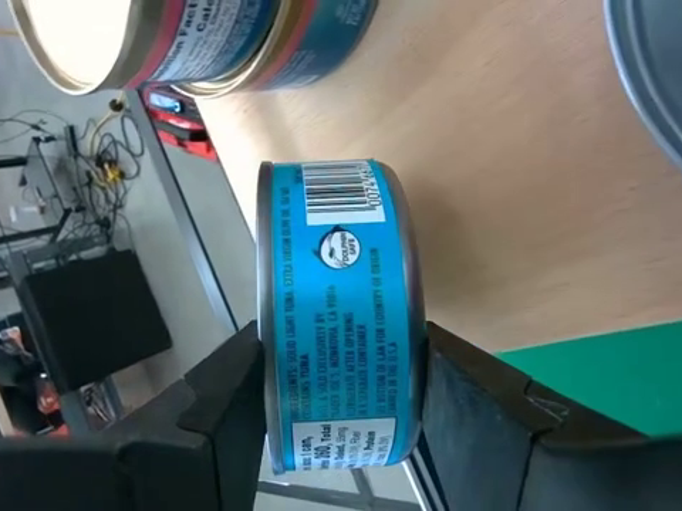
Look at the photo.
Given the point at x=220, y=108 and the point at x=330, y=423, return the one closer to the camera.
A) the point at x=330, y=423
B) the point at x=220, y=108
A)
delta depth the point at x=225, y=138 vs the point at x=532, y=213?
A) 78 mm
B) 48 mm
A)
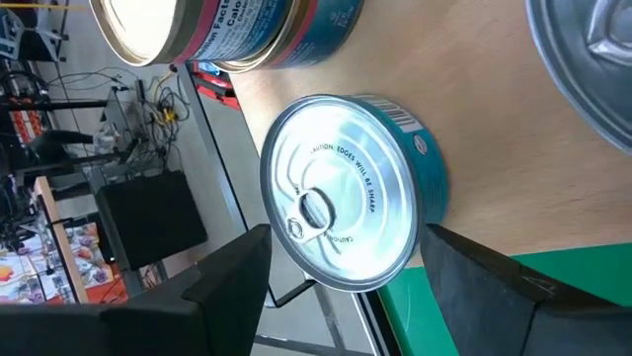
Given the point at x=29, y=57 and the point at x=583, y=39, return the one closer to the camera.
A) the point at x=29, y=57
B) the point at x=583, y=39
B)
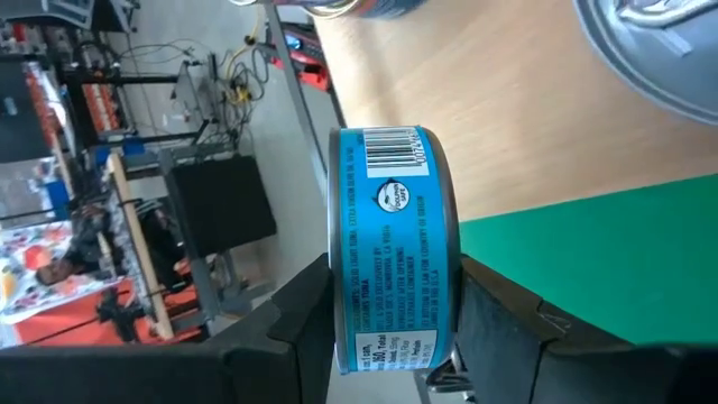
Given the point at x=12, y=122 and the point at x=195, y=124, return the one closer to the camera.
A) the point at x=12, y=122
B) the point at x=195, y=124
A)
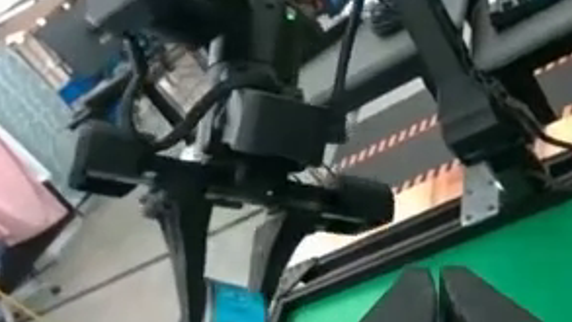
Given the point at x=453, y=69 and the point at x=533, y=2, return the one closer to the camera.
A) the point at x=533, y=2
B) the point at x=453, y=69
B)
